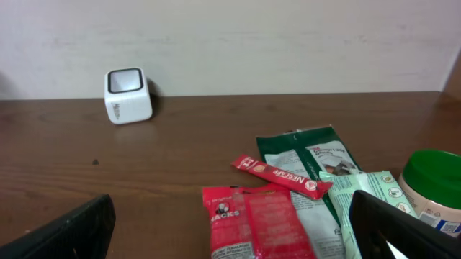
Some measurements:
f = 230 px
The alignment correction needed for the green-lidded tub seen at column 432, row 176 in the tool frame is 20.2 centimetres right and 6.8 centimetres down.
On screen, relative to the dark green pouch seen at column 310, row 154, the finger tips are lower.
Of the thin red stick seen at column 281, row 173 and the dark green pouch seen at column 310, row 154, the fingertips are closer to the thin red stick.
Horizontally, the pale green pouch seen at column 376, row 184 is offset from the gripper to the right.
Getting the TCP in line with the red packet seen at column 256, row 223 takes 2.9 centimetres right and 12.4 centimetres down.
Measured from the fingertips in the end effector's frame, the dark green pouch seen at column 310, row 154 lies 12.6 centimetres right, 11.7 centimetres down and 24.4 centimetres forward.
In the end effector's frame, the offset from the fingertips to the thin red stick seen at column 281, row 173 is 7.3 centimetres right, 12.2 centimetres down and 20.1 centimetres forward.
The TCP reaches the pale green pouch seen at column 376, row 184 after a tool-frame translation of 17.0 centimetres right, 9.9 centimetres down and 14.6 centimetres forward.
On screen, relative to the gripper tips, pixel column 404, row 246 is lower.
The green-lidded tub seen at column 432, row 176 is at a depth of 23.0 centimetres.
